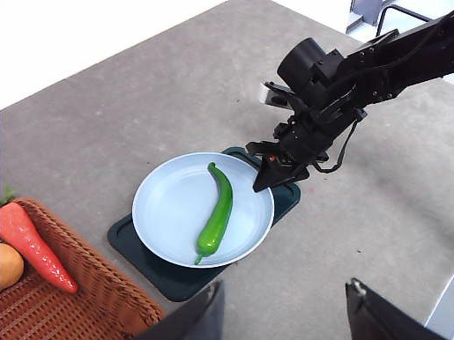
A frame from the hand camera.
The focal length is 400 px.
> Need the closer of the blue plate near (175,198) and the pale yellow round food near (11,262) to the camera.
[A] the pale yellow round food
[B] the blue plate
A
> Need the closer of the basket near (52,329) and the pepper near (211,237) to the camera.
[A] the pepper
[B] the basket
B
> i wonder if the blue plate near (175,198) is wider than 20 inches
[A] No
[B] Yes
A
